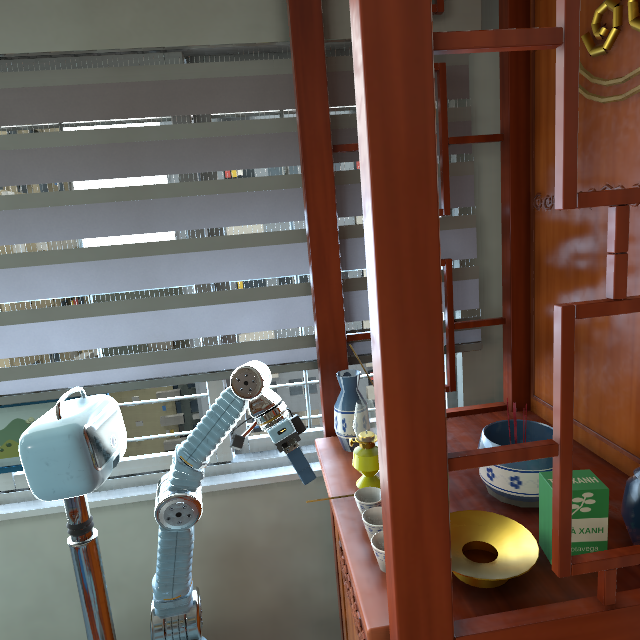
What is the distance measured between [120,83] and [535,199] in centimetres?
105.1

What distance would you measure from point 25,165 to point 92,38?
33.7 centimetres

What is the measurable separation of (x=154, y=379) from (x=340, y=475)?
0.545 m

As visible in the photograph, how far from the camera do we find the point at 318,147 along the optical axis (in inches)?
46.11

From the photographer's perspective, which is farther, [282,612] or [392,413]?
[282,612]

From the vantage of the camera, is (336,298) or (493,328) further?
(493,328)

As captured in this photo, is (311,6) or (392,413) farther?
(311,6)

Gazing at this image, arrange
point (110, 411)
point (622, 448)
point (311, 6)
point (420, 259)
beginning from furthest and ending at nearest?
point (311, 6), point (622, 448), point (110, 411), point (420, 259)

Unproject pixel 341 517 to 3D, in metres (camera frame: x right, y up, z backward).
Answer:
(0.041, -0.374, -0.944)

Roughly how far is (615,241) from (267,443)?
1.161 metres

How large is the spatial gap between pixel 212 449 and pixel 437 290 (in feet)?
2.127

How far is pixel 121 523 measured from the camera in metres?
1.415

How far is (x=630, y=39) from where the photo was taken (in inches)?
34.84

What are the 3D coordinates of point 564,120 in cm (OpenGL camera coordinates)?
(26.6, 21.7, -54.1)

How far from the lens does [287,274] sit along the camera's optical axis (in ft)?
4.294

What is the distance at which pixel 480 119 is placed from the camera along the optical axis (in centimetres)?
133.5

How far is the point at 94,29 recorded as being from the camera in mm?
1121

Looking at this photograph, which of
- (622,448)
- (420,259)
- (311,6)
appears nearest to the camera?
(420,259)

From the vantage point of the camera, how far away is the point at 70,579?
4.678 ft

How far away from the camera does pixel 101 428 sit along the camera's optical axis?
847mm

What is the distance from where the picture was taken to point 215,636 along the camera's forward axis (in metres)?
1.517

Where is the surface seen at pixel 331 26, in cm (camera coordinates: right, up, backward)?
(2.7, 69.6, -118.1)

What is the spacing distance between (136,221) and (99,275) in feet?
0.541
